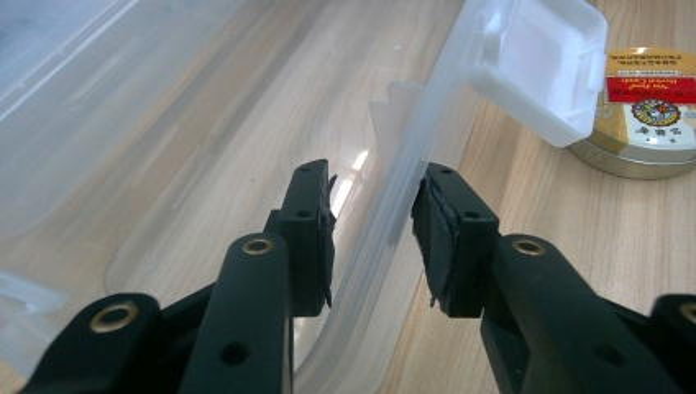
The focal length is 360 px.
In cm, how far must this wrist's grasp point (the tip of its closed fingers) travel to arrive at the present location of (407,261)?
7.4

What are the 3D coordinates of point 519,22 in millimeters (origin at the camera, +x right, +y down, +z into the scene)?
(65, -67, 135)

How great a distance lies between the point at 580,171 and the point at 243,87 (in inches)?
9.19

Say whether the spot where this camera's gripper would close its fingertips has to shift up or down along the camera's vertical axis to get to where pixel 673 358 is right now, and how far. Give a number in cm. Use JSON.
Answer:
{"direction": "down", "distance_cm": 2.4}

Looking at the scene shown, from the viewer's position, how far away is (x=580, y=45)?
0.480 ft

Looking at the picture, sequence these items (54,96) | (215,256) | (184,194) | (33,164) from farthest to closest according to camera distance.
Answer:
(54,96), (33,164), (184,194), (215,256)

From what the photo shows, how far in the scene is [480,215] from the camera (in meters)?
0.08

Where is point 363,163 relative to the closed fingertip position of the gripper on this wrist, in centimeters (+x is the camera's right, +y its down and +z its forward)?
(-0.1, -2.2, 10.3)

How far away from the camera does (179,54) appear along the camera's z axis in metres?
0.32

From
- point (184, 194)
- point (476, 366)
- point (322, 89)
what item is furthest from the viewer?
point (322, 89)

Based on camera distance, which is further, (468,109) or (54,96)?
(54,96)

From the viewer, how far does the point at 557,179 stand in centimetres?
18.2

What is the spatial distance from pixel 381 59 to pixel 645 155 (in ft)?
0.56

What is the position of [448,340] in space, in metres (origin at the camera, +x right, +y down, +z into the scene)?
(0.044, 0.062, 0.154)

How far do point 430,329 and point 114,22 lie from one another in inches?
17.85

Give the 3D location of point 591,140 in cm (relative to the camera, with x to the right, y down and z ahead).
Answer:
(11.9, -2.8, 17.3)

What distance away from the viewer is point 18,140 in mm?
308

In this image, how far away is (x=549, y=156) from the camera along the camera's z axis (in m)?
0.19

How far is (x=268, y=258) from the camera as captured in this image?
7.3cm

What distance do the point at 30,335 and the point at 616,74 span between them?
1.136 feet

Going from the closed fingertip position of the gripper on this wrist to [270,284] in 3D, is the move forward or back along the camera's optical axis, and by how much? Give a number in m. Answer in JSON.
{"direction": "back", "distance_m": 0.047}

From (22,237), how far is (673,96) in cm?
39.2

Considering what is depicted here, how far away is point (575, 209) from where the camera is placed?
0.565 ft

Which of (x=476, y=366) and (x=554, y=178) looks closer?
(x=476, y=366)

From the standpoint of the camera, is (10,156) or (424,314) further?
(10,156)

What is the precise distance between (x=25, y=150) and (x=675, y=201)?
1.464ft

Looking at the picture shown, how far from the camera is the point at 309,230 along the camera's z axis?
3.16 inches
